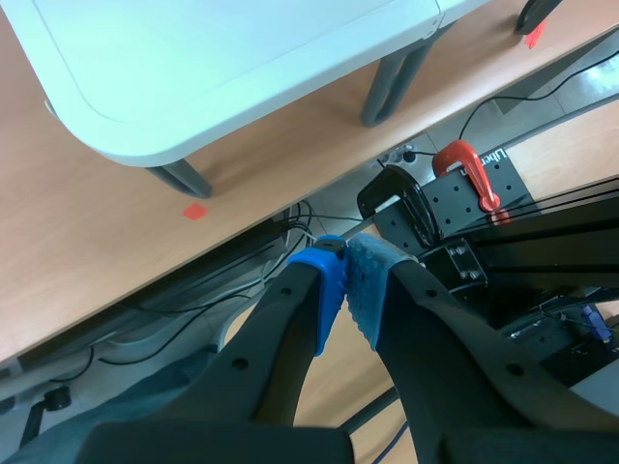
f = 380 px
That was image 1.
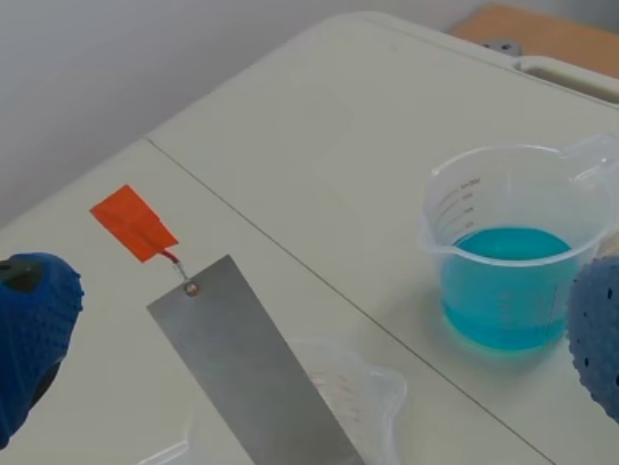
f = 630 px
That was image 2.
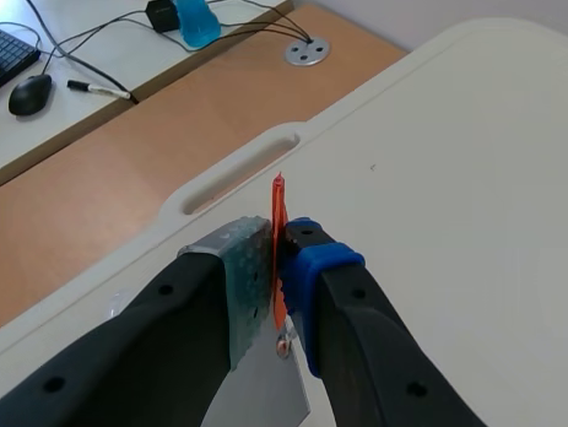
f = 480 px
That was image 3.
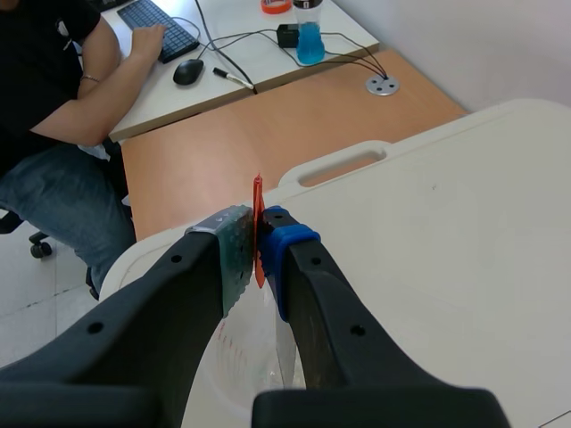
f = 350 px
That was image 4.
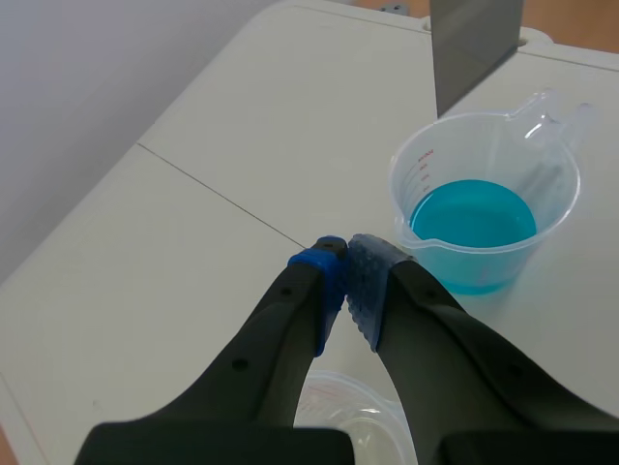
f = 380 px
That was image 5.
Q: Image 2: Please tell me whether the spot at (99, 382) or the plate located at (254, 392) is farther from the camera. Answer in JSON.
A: {"value": "spot at (99, 382)"}
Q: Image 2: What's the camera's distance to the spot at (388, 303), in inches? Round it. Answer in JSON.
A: {"value_in": 16}
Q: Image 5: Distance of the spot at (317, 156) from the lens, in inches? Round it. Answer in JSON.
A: {"value_in": 14}
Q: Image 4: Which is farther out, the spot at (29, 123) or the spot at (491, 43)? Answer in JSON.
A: {"value": "spot at (29, 123)"}
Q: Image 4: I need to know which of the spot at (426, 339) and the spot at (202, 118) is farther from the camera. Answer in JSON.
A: {"value": "spot at (202, 118)"}
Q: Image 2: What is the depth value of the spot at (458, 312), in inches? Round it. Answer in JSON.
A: {"value_in": 14}
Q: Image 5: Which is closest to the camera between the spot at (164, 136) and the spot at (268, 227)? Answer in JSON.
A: {"value": "spot at (268, 227)"}
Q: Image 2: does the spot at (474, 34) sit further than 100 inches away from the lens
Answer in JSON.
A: {"value": false}
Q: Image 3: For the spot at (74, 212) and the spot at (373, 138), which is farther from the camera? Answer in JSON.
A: {"value": "spot at (74, 212)"}
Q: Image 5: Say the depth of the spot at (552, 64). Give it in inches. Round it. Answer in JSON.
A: {"value_in": 13}
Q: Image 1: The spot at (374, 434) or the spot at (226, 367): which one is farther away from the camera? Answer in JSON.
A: {"value": "spot at (374, 434)"}
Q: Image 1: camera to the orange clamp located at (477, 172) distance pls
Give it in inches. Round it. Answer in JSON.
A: {"value_in": 18}
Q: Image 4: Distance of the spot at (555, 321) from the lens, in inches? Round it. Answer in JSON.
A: {"value_in": 11}
